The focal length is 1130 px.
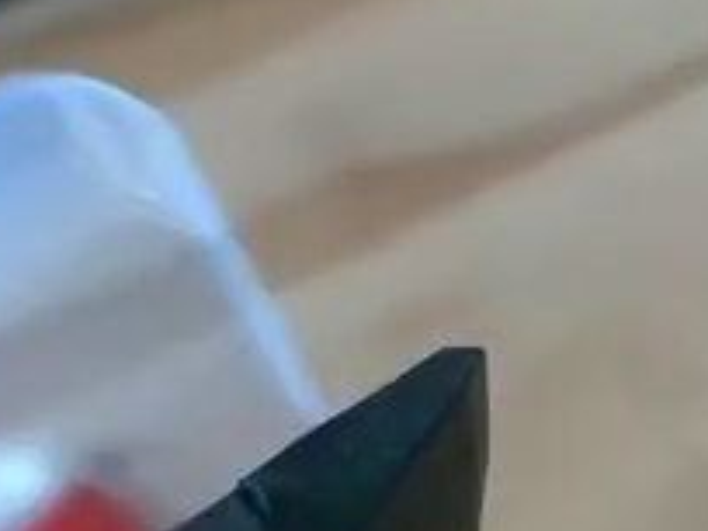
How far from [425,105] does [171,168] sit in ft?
0.214

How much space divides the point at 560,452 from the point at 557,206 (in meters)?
0.064

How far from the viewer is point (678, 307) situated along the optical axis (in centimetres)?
29.2

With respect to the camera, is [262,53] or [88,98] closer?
[88,98]

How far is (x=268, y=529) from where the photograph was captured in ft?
0.239

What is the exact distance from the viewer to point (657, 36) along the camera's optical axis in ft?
0.984

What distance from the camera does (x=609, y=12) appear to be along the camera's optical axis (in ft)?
0.987

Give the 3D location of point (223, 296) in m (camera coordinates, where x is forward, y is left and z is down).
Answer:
(0.295, 0.030, 0.007)

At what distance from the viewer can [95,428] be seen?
0.293 meters

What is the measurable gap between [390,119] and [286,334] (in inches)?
2.41

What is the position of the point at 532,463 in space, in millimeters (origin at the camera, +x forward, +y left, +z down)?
(289, -46, 51)

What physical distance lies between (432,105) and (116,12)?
8.2 cm

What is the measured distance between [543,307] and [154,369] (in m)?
0.097

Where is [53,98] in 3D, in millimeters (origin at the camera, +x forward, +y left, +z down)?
(220, 52, -30)

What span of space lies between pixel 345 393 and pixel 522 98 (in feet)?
0.294

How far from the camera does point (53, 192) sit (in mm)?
299

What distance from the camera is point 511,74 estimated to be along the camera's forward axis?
30.0 centimetres

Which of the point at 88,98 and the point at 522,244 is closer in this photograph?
the point at 88,98

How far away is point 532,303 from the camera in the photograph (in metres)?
0.293

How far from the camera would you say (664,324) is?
0.291 meters
